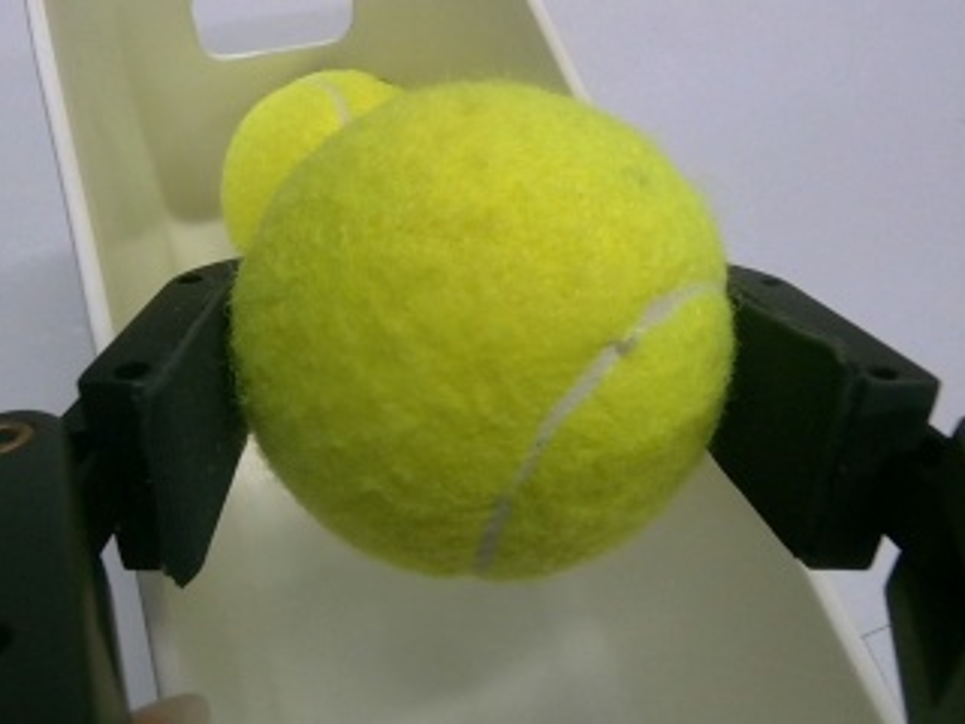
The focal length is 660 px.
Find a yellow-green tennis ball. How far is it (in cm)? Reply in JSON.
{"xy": [484, 339], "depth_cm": 5.8}
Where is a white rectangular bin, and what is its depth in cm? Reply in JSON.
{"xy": [309, 638], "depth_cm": 16.9}
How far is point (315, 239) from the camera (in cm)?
6.4
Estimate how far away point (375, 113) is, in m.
0.068
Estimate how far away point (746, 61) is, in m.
0.267
